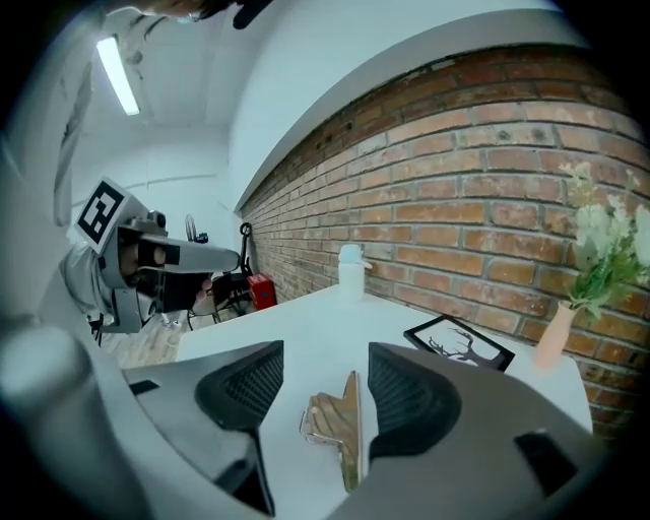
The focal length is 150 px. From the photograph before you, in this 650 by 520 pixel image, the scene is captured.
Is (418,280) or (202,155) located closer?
(418,280)

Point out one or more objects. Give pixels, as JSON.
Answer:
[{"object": "brass-coloured clip", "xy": [339, 427]}]

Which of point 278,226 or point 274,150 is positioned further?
point 278,226

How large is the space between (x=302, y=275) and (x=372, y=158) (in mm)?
721

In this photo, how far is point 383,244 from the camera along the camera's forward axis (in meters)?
0.458

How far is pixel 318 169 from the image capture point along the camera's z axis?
2.052ft

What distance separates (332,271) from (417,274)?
14.80 inches

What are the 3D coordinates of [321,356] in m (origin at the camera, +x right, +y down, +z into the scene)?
(-0.006, 0.179, 0.276)

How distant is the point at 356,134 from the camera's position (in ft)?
1.412

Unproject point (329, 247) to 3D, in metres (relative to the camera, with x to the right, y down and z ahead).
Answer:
(0.022, -0.081, 0.674)

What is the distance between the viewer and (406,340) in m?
0.290

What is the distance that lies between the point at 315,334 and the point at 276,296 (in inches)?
49.32

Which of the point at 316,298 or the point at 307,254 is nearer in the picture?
the point at 316,298

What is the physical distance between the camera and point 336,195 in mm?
574

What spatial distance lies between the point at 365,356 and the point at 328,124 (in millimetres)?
809

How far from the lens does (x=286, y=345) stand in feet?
1.018

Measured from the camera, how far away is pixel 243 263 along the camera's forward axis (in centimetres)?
194.3

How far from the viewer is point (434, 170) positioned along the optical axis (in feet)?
0.955
